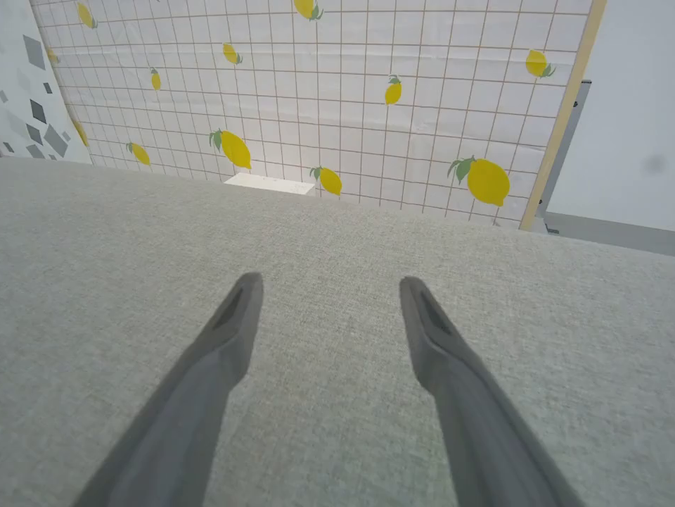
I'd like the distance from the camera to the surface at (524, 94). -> 594 millimeters
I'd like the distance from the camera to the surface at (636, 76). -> 653 millimeters
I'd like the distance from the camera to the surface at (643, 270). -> 202 millimeters
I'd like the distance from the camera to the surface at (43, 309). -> 156 millimeters
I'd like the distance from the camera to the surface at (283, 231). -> 225 millimeters
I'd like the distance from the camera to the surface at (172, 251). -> 200 millimeters
